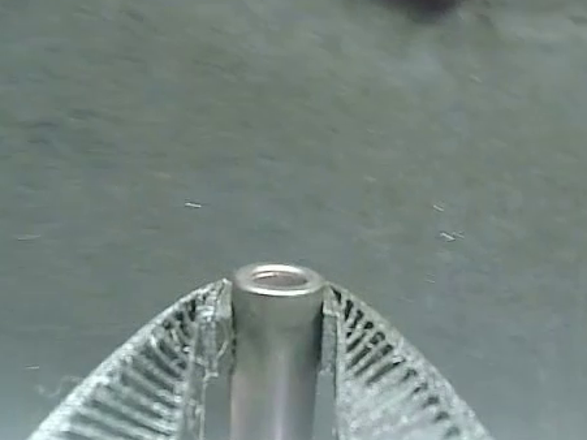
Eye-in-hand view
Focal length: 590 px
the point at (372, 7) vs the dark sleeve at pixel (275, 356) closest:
the dark sleeve at pixel (275, 356)
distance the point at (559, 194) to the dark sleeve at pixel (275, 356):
19.8 cm
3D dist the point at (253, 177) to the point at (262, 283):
13.4 cm
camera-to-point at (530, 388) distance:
26.5 cm
